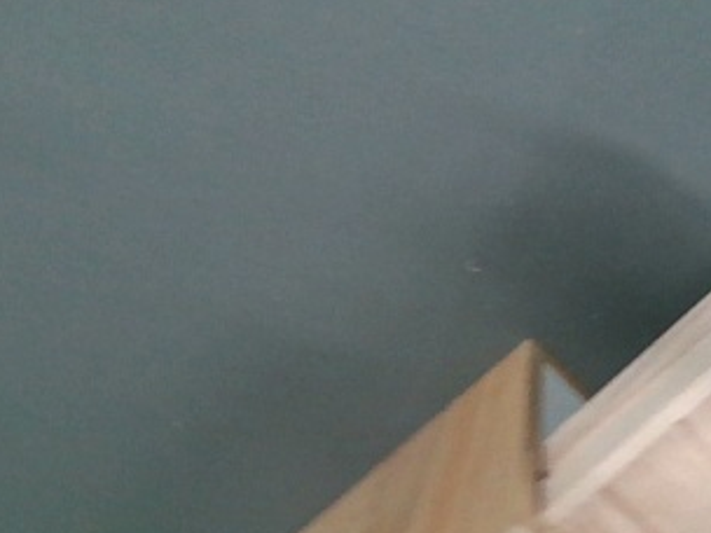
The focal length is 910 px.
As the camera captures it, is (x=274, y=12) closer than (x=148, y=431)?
Yes

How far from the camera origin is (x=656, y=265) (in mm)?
512

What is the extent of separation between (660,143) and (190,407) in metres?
0.341

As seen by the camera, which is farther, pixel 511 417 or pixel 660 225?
pixel 660 225

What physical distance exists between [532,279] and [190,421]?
24.8 centimetres

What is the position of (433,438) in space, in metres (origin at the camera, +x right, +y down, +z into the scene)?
(0.048, 0.105, 0.544)

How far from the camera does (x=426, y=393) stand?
568 mm

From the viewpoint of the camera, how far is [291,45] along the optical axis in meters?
0.519

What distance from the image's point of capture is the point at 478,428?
48.5 centimetres

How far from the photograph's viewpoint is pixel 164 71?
540 mm

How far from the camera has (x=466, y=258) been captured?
0.535 meters

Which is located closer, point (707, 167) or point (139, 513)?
point (707, 167)

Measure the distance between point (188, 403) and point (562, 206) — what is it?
276 mm

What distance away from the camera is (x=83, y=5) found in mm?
538

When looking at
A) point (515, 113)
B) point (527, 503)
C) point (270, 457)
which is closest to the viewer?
point (527, 503)

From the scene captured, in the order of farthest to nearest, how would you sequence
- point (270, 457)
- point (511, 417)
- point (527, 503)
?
point (270, 457), point (511, 417), point (527, 503)

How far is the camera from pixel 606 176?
1.649 ft

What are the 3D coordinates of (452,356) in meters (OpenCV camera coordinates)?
(0.061, 0.056, 0.557)

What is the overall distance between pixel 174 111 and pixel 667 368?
0.319 meters

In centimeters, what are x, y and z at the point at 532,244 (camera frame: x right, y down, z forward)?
(10.3, -1.3, 52.4)

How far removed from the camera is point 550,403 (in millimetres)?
484

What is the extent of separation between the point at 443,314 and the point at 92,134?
235 millimetres

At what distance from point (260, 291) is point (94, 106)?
145mm
